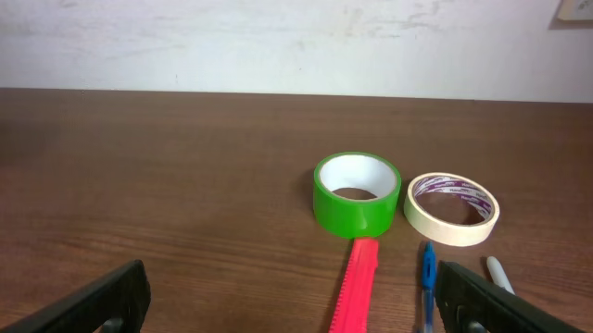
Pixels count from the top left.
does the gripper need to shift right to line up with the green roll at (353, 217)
yes
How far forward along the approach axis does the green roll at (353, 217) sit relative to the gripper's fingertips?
It's 0.173 m.
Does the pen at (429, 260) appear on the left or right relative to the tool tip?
Should be right.
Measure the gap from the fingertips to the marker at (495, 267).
0.257 m from the fingertips.
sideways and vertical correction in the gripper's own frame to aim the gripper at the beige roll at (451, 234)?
You'd move 0.153 m right and 0.111 m down.
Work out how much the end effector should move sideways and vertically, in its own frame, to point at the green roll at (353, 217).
You'd move 0.057 m right and 0.096 m down.
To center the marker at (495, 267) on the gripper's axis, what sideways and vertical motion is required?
Shift 0.180 m right and 0.124 m down.
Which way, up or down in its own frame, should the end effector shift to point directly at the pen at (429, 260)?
Move the gripper down.
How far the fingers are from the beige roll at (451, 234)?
Something like 0.252 m.
